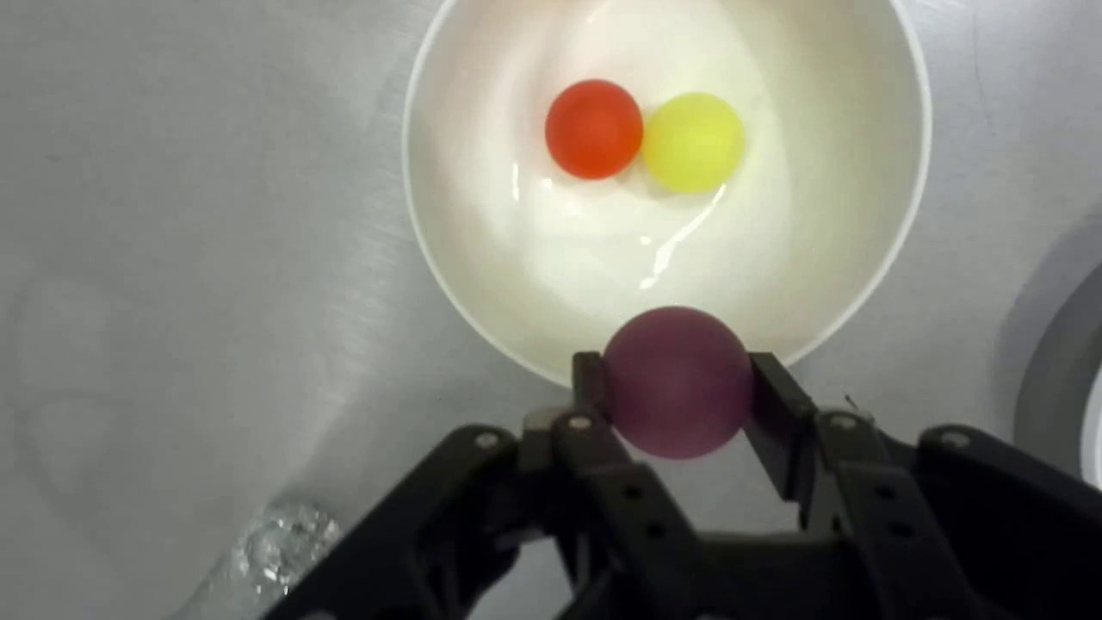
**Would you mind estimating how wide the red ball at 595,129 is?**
3.7 cm.

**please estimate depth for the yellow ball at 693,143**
23.7 cm.

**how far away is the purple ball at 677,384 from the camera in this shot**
14.5 cm.

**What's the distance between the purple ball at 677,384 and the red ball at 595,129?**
12.8 cm.

